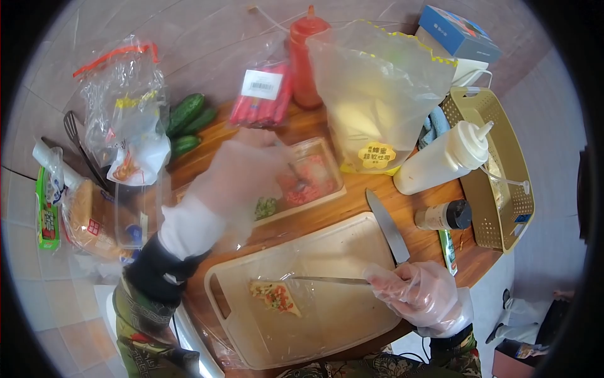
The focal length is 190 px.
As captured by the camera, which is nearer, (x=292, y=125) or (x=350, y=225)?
(x=350, y=225)

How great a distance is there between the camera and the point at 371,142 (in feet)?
0.83

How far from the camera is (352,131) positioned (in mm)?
237

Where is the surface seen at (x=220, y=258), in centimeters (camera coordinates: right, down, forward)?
(-13.2, 11.0, 30.4)

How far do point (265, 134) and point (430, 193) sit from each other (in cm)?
32.1

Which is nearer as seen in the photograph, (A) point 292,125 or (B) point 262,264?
(B) point 262,264

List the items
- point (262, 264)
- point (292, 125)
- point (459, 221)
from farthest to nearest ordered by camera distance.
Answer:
1. point (292, 125)
2. point (262, 264)
3. point (459, 221)

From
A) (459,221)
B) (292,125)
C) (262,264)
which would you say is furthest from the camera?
(292,125)

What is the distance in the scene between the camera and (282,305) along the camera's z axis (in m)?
0.27

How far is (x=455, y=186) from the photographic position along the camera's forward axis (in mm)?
311

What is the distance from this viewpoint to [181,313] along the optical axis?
268mm

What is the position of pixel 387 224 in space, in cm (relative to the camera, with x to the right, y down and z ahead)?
(15.7, 5.1, 30.7)

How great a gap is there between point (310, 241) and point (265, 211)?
8.6cm

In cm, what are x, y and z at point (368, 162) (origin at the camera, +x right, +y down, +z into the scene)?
(10.7, -4.8, 27.4)

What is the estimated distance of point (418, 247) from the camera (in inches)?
11.74

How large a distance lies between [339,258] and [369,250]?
5.3cm

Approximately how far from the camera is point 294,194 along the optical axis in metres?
0.31

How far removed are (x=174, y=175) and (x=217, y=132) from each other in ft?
0.41

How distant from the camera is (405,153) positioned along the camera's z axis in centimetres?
25.7

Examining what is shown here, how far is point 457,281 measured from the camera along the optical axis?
276mm

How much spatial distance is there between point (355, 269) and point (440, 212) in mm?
165

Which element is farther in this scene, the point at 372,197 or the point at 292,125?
the point at 292,125

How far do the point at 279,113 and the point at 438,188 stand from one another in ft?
1.13
